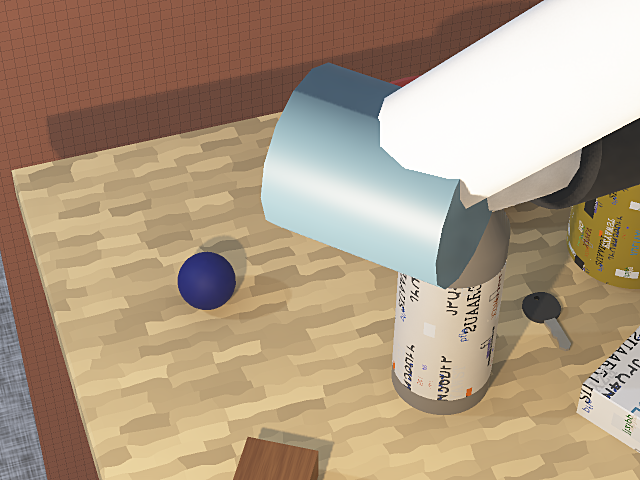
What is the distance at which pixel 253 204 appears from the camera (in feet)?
3.58

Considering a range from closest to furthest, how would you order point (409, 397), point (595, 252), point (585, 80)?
point (585, 80)
point (409, 397)
point (595, 252)

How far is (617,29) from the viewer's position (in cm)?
40.8

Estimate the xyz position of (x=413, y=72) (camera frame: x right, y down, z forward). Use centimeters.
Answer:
(9.4, -16.9, 149.6)

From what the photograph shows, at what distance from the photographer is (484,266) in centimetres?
86.3

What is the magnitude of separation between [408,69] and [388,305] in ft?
1.70

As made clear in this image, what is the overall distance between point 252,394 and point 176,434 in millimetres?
58

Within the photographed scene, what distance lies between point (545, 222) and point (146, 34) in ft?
1.50

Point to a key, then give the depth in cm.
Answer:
(546,315), 101.3 cm

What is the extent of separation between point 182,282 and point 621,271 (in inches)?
11.83

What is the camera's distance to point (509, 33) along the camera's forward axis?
43.6 cm

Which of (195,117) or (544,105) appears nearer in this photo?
(544,105)

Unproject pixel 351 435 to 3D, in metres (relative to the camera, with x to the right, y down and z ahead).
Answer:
(0.020, 0.125, 0.943)

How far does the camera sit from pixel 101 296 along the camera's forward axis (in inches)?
40.39

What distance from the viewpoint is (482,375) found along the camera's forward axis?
943 millimetres

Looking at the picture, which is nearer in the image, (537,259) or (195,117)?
(537,259)

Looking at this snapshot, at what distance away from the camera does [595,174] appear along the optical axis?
51.5 centimetres

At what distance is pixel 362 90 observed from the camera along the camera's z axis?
1.565 ft
